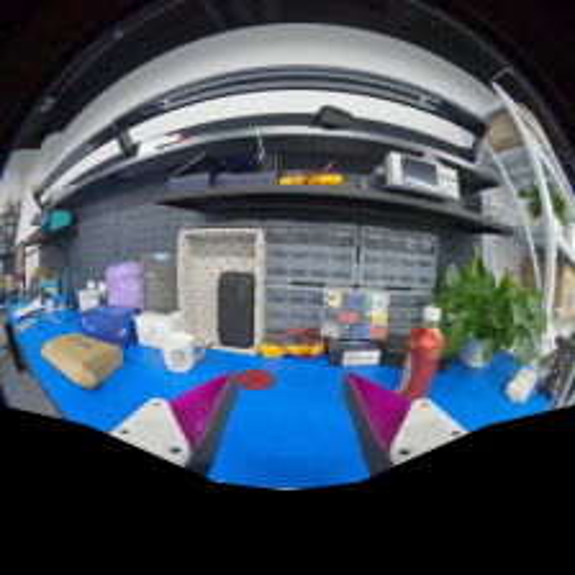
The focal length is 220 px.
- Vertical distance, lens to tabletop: 29.6 centimeters.
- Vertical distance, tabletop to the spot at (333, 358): 2.7 centimeters.
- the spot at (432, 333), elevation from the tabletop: 18.5 centimeters.
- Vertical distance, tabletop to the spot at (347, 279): 22.1 centimeters.
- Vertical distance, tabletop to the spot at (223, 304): 14.6 centimeters.
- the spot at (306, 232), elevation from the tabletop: 35.6 centimeters.
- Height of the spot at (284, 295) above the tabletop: 16.3 centimeters.
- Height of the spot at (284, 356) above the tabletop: 0.0 centimeters.
